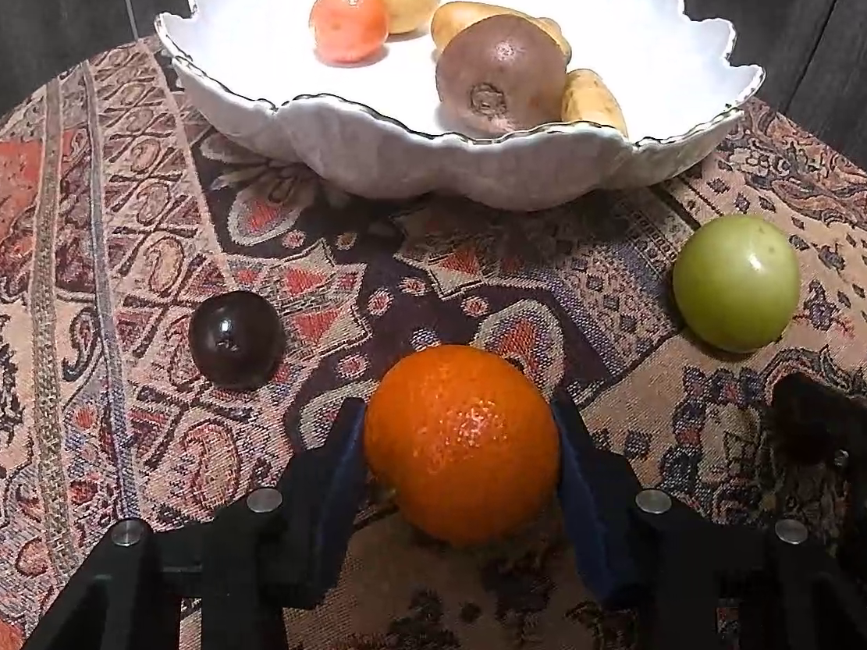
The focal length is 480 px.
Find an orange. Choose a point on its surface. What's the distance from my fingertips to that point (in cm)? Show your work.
Where the fingertips would meet: at (457, 412), depth ≈ 13.1 cm
Orange: at (461, 433), depth ≈ 9.1 cm
Ahead = object depth − fingertip depth = 9.1 − 13.1 = -4.0 cm
Right of the fingertips ≈ 0.1 cm
Down from the fingertips ≈ -0.6 cm
Total distance = √(ahead² + right² + down²) = √((-4.0)² + 0.1² + (-0.6)²) = 4.0 cm
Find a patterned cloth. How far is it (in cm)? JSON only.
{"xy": [75, 207], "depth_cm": 17.0}
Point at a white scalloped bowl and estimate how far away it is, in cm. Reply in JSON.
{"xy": [370, 130], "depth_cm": 11.4}
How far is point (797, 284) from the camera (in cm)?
13.6
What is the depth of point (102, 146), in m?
0.199
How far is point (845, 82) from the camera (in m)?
0.262
